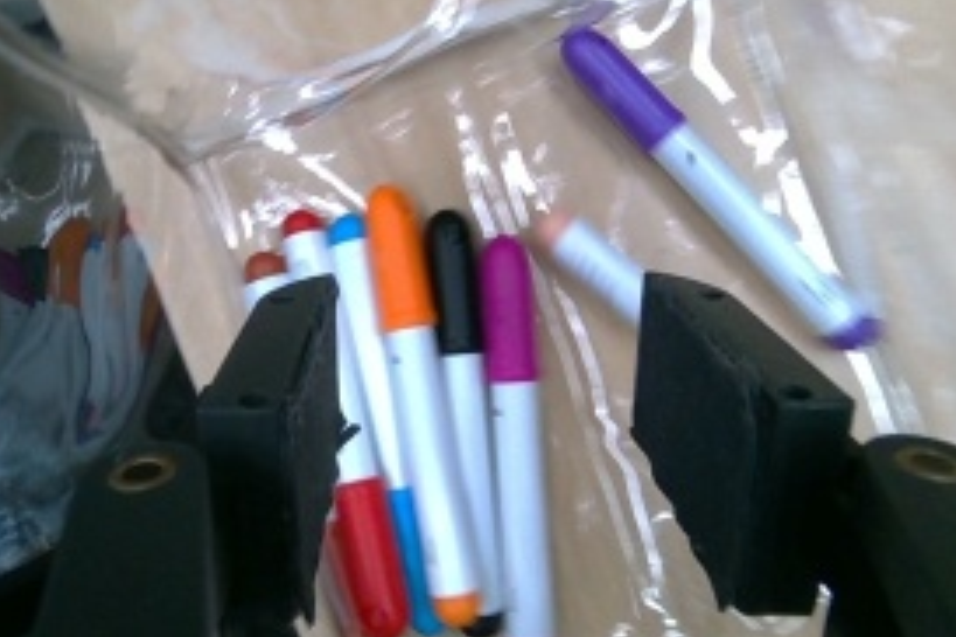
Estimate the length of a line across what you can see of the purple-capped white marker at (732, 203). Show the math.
Physical size ≈ 13.8 cm
Endpoints: (569, 32), (866, 344)
Apparent size = √((866 − 569)² + (344 − 32)²) = 431 px
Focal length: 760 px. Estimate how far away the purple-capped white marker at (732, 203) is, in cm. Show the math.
Depth = focal length × physical size ÷ apparent size = 760 × 13.8 ÷ 431 = 24.3 cm
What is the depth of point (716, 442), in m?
0.081
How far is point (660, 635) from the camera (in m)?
0.243
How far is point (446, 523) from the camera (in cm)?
23.4
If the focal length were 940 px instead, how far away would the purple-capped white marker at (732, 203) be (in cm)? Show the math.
Depth = focal length × physical size ÷ apparent size = 940 × 13.8 ÷ 431 = 30.1 cm
